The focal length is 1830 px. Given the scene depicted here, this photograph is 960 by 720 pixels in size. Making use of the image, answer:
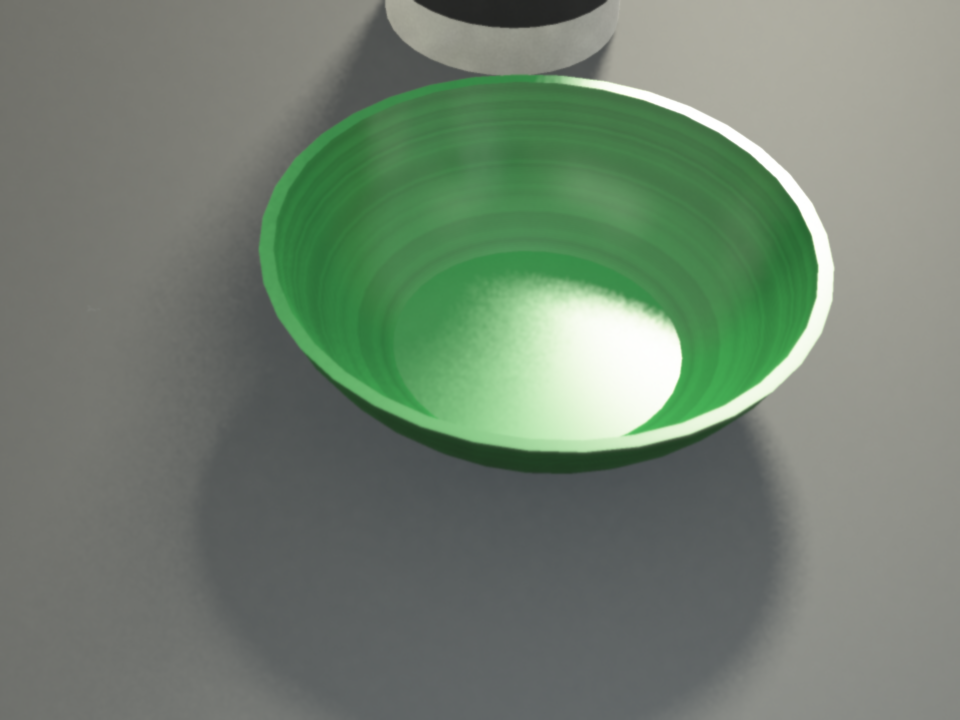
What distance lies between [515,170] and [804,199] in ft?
0.232

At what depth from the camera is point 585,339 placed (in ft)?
1.341

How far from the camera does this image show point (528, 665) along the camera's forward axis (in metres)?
0.349

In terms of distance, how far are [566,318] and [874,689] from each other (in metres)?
0.112

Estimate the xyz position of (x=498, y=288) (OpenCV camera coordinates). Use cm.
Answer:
(0.4, -1.6, 42.0)

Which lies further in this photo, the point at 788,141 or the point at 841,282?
the point at 788,141

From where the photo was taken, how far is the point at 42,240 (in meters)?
0.430

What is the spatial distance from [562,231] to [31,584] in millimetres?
149

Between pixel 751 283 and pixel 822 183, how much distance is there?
6.7cm

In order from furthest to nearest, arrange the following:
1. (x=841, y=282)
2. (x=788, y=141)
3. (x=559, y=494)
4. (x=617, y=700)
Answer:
(x=788, y=141)
(x=841, y=282)
(x=559, y=494)
(x=617, y=700)

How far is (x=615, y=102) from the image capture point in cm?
42.6

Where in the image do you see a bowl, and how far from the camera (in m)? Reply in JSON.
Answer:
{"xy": [545, 270], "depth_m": 0.425}

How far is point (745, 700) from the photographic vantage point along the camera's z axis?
1.133 feet

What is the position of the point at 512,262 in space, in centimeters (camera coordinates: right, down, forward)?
(0.8, -2.3, 42.6)

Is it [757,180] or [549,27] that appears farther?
[549,27]

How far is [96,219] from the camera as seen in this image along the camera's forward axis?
437 mm

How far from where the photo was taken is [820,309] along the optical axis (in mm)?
374

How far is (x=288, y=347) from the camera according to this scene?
40.8cm
